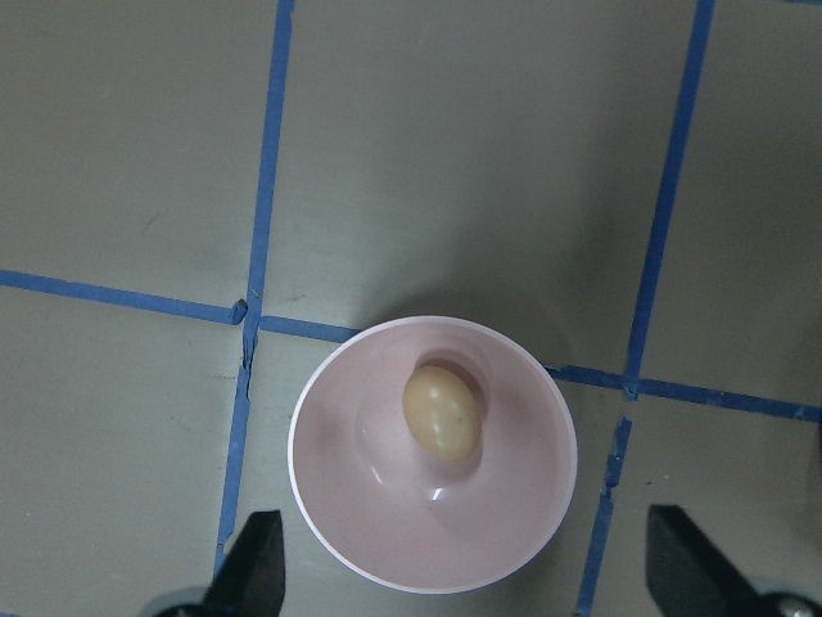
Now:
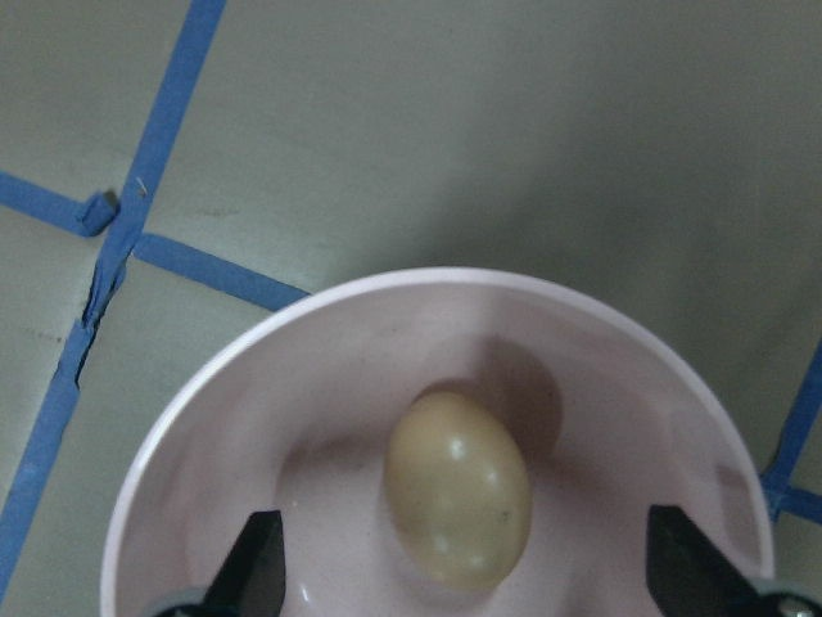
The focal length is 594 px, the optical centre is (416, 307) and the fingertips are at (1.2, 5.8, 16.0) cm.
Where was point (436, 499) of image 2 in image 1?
[429, 420]
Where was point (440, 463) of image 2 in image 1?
[428, 403]
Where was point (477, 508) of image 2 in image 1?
[449, 420]
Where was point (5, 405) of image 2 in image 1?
[216, 415]
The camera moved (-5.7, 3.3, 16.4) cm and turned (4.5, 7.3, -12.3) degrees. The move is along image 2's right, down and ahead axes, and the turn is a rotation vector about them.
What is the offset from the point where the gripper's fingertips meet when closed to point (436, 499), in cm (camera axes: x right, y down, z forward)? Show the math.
Match in image 1: (429, 420)
Lens distortion: small
Without the rotation = (429, 420) rotated by (-4.5, -7.3, 12.3) degrees = (323, 462)
Shift in x = 323 - 436 = -113 px
Pixels from centre = 323 - 416 = -93 px
Depth = (focal length * move right - pixels from centre * move ahead) / shift = (594 * (-5.7) - (-93) * 16.4) / (-113) = (-3385.8 - (-1525.2)) / (-113) = -1860.6 / (-113) = 16.5 cm
Right of the camera = (x - centre x) * depth / focal length = (436 - 416) * 16.5 / 594 = 0.6 cm
Down from the camera = (y - centre y) * depth / focal length = (499 - 307) * 16.5 / 594 = 5.3 cm
Offset = (right, down, depth) - fingertips = (0.6, 5.3, 16.5) - (1.2, 5.8, 16.0) = (-0.6, -0.5, 0.5) cm
Would closing now pinch that exact spot? maybe
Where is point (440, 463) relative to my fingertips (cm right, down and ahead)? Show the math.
Match in image 1: (428, 403)
Lens distortion: small
Without the rotation = (428, 403) rotated by (-4.5, -7.3, 12.3) degrees = (326, 444)
Shift in x = 326 - 440 = -114 px
Pixels from centre = 326 - 416 = -90 px
Depth = (focal length * move right - pixels from centre * move ahead) / shift = (594 * (-5.7) - (-90) * 16.4) / (-114) = (-3385.8 - (-1476)) / (-114) = -1909.8 / (-114) = 16.8 cm
Right of the camera = (x - centre x) * depth / focal length = (440 - 416) * 16.8 / 594 = 0.7 cm
Down from the camera = (y - centre y) * depth / focal length = (463 - 307) * 16.8 / 594 = 4.4 cm
Offset = (right, down, depth) - fingertips = (0.7, 4.4, 16.8) - (1.2, 5.8, 16.0) = (-0.5, -1.4, 0.8) cm
Would closing now pinch that exact spot? maybe
